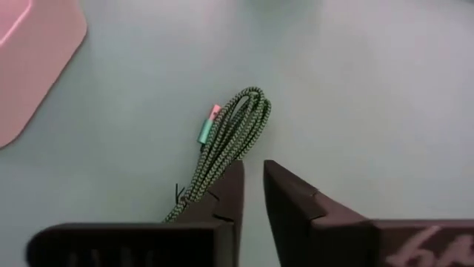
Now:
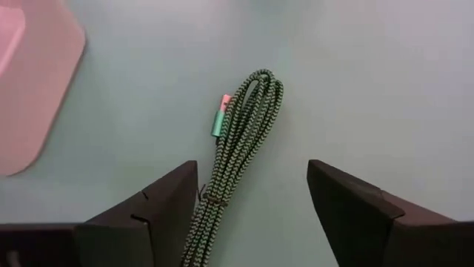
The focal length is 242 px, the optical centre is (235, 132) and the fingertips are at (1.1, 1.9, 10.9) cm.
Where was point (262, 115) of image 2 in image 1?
[248, 129]
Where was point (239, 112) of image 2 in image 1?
[227, 123]
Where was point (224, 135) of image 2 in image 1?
[210, 143]
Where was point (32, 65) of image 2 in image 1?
[30, 47]
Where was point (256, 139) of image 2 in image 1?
[239, 151]
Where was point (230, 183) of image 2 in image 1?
[209, 189]
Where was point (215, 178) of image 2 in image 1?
[195, 183]
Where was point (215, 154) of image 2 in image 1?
[198, 160]
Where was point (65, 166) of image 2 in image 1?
[43, 151]
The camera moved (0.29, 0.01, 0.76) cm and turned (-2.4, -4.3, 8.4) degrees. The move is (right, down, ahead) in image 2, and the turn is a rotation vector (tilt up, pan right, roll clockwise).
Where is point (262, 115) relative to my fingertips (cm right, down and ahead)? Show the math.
Match in image 1: (248, 129)
Lens distortion: small
Without the rotation = (248, 129) rotated by (2.4, 4.3, -8.4) degrees = (265, 116)
Shift in x = 265 - 262 = 3 px, too small to triangulate
Depth ~ 16.0 cm
Right of the camera = (x - centre x) * depth / focal length = (262 - 235) * 16.0 / 242 = 1.8 cm
Down from the camera = (y - centre y) * depth / focal length = (115 - 132) * 16.0 / 242 = -1.1 cm
Offset = (right, down, depth) - fingertips = (1.8, -1.1, 16.0) - (1.1, 1.9, 10.9) = (0.7, -3.0, 5.1) cm
Would the fingertips close on that exact spot? no
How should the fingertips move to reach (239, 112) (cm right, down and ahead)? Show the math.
Match in image 1: (227, 123)
Lens distortion: small
Without the rotation = (227, 123) rotated by (2.4, 4.3, -8.4) degrees = (243, 113)
Shift in x = 243 - 239 = 4 px, too small to triangulate
Depth ~ 16.5 cm
Right of the camera = (x - centre x) * depth / focal length = (239 - 235) * 16.5 / 242 = 0.3 cm
Down from the camera = (y - centre y) * depth / focal length = (112 - 132) * 16.5 / 242 = -1.4 cm
Offset = (right, down, depth) - fingertips = (0.3, -1.4, 16.5) - (1.1, 1.9, 10.9) = (-0.8, -3.3, 5.6) cm
Would the fingertips close on that exact spot? no
